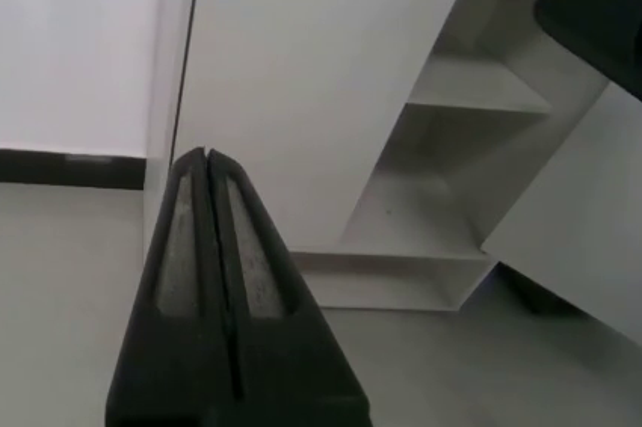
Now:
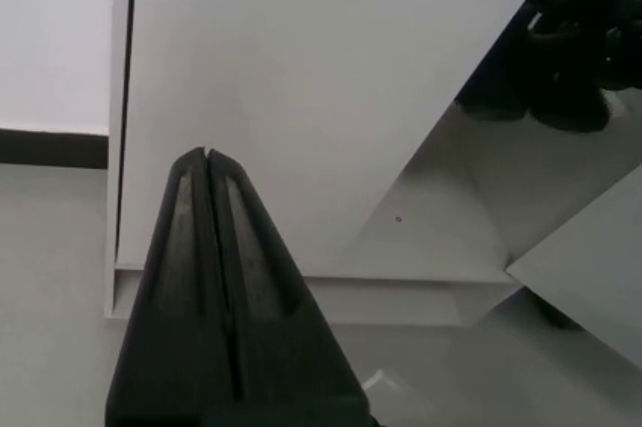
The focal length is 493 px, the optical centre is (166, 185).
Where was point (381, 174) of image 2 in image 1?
[370, 152]
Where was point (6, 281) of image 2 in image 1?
[60, 275]
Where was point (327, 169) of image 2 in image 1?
[330, 148]
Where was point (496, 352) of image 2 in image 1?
[480, 329]
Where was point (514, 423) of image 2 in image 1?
[501, 385]
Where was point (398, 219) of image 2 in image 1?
[386, 211]
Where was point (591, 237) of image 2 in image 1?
[536, 208]
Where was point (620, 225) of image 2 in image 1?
[554, 195]
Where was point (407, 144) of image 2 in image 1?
[387, 125]
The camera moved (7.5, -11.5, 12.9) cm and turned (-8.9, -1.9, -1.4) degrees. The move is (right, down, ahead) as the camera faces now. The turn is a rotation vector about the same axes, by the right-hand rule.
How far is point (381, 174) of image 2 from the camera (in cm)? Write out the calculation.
Same point in image 1: (370, 152)
Lens distortion: small
Without the rotation = (370, 152) rotated by (8.9, 1.9, 1.4) degrees = (396, 78)
Disparity in y = 78 - 174 = -96 px
Pixels from centre = 78 - 185 = -107 px
Depth = (focal length * move down - pixels from centre * move ahead) / disparity = (493 * (-11.5) - (-107) * 12.9) / (-96) = (-5669.5 - (-1380.3)) / (-96) = -4289.2 / (-96) = 44.7 cm
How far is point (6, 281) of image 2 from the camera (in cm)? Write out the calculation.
Same point in image 1: (60, 275)
Lens distortion: small
Without the rotation = (60, 275) rotated by (8.9, 1.9, 1.4) degrees = (77, 195)
Disparity in y = 195 - 281 = -86 px
Pixels from centre = 195 - 185 = 10 px
Depth = (focal length * move down - pixels from centre * move ahead) / disparity = (493 * (-11.5) - 10 * 12.9) / (-86) = (-5669.5 - 129) / (-86) = -5798.5 / (-86) = 67.4 cm
